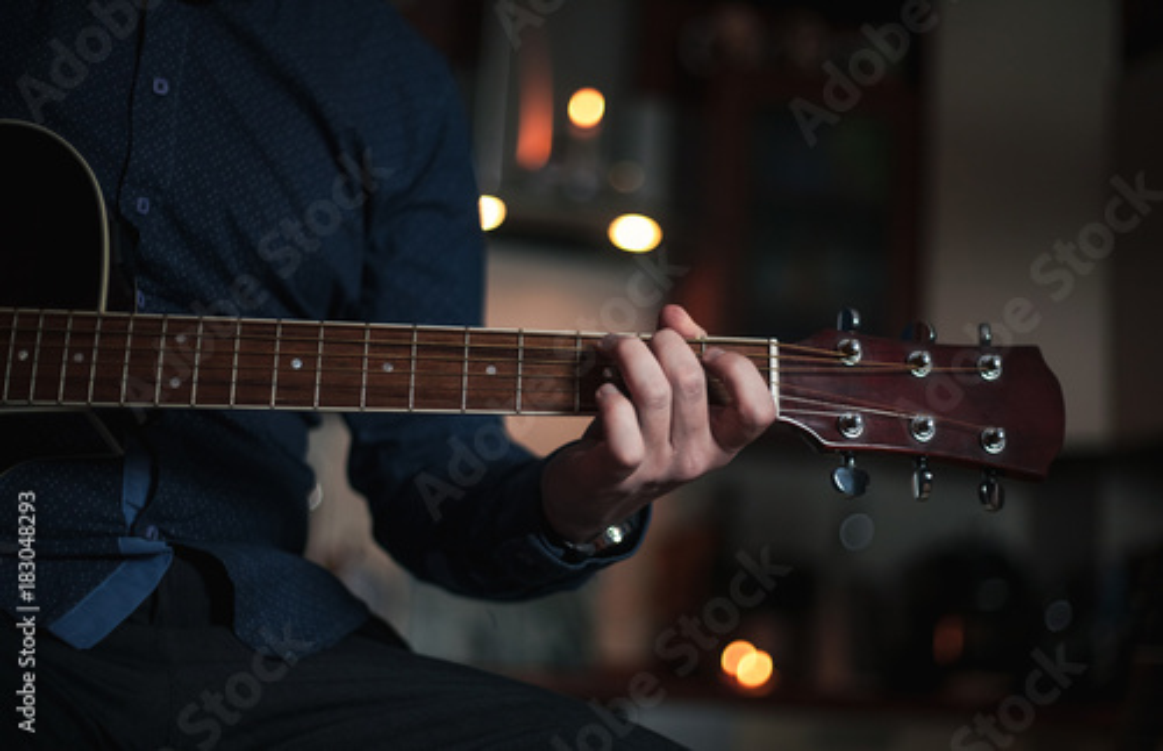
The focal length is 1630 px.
Does the spot at pixel (x=226, y=477) or the spot at pixel (x=659, y=389) sit farther from the camera? The spot at pixel (x=226, y=477)
Calculate the distance from the guitar headstock located at (x=924, y=405) to the spot at pixel (x=226, y=477). In inches, please. Approximately 18.7 in
Camera-to-spot at pixel (x=484, y=547) range? In inches, please. Approximately 43.9 in
Tell me how far into the scene the guitar headstock located at (x=924, y=405) sits, measured from the camera. In inches, please. Approximately 40.2 in
How far from the camera would you say the spot at pixel (x=938, y=380) is? In inches, please. Approximately 40.5 in
